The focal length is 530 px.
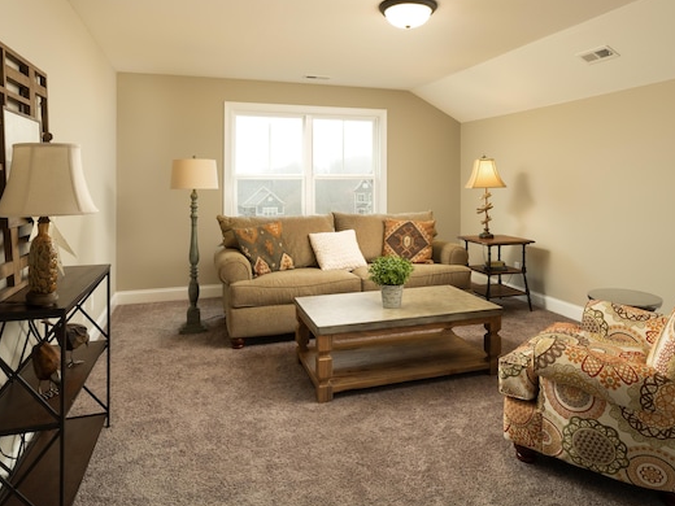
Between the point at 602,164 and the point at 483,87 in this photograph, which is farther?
the point at 483,87

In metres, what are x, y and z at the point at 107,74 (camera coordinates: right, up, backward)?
(-2.03, 1.57, -4.87)

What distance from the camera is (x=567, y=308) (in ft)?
15.6

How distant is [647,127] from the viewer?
3894 mm

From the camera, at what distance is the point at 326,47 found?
14.4ft

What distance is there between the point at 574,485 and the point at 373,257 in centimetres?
319

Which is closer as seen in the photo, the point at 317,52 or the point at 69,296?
the point at 69,296

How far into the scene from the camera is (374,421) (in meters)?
2.77

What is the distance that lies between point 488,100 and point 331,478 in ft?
14.4

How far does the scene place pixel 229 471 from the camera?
2.29 metres

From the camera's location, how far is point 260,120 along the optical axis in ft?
19.3

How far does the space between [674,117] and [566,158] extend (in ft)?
3.61

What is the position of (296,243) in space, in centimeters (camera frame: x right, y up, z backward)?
(-36, 9, -483)

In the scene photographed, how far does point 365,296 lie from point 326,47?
209 cm

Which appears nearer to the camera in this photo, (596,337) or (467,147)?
(596,337)

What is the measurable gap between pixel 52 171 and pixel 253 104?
13.4ft

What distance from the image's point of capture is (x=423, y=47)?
14.2 ft

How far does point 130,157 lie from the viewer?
17.8 ft

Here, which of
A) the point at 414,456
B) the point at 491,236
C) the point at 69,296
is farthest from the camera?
the point at 491,236

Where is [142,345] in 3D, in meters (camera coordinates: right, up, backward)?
(-1.49, -0.71, -4.11)

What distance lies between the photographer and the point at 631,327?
2.48m

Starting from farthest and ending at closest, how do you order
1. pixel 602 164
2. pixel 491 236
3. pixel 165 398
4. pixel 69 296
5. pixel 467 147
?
pixel 467 147
pixel 491 236
pixel 602 164
pixel 165 398
pixel 69 296

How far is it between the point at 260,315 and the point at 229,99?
2.68m
